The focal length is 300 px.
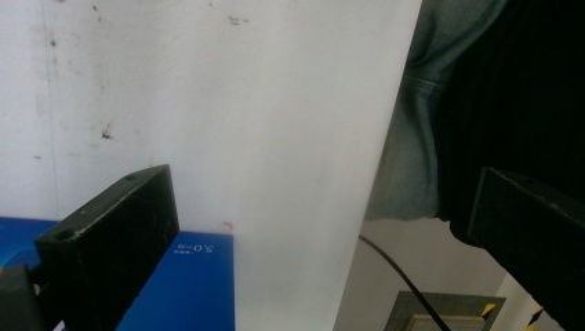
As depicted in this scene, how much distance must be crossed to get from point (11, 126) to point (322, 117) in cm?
25.8

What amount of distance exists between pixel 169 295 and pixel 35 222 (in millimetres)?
151

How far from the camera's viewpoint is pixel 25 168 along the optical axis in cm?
24.9

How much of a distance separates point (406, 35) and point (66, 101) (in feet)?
0.981

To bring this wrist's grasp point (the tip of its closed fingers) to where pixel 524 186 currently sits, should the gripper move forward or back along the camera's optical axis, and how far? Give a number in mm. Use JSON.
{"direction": "back", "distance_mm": 37}

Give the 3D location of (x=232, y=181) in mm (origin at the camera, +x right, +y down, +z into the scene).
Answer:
(-58, 15, 288)

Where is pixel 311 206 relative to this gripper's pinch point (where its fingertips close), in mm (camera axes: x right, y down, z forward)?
(9, 35, 200)

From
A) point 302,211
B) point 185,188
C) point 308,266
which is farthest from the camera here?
point 308,266

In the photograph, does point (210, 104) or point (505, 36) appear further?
point (505, 36)

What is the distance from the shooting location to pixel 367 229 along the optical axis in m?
1.075

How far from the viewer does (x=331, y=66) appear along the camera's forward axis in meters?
0.274

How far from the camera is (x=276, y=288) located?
13.28 inches

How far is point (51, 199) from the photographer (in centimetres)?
26.1

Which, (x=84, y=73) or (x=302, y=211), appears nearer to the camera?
(x=84, y=73)

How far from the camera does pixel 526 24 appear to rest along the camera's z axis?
1.122 feet

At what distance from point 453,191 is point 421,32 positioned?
8.67 inches

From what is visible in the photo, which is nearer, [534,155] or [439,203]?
[534,155]

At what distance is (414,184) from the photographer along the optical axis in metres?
0.427

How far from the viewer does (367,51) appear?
27.6 cm

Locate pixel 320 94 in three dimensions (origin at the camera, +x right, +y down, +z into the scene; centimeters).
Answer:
(2.6, -6.7, 28.0)

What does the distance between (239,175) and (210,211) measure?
46mm

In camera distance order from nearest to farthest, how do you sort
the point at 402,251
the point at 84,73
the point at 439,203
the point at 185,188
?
the point at 84,73 < the point at 185,188 < the point at 439,203 < the point at 402,251

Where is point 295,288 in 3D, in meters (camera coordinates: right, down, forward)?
(0.003, 0.141, 0.343)

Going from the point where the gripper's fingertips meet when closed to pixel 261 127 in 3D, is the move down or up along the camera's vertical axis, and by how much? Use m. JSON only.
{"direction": "up", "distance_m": 0.043}

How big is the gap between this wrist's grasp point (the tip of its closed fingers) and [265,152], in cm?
17.8

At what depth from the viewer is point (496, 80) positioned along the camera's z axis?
357 millimetres

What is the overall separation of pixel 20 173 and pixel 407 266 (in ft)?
3.940
